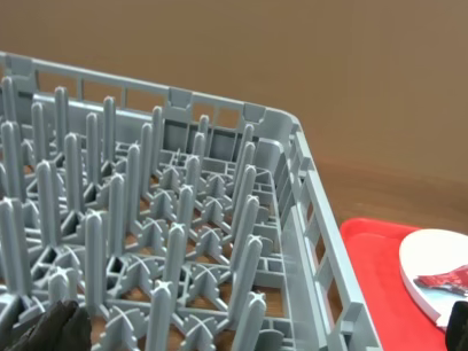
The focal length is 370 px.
To be level with the plate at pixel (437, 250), the gripper must still advance 11.7 inches.
In the plane normal to the approach direction, the tool must move to align with the red tray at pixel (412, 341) by 5.0 inches to the right and 7.6 inches down.
To line the gripper up with the plate, it needs to move 7.9 inches to the right.
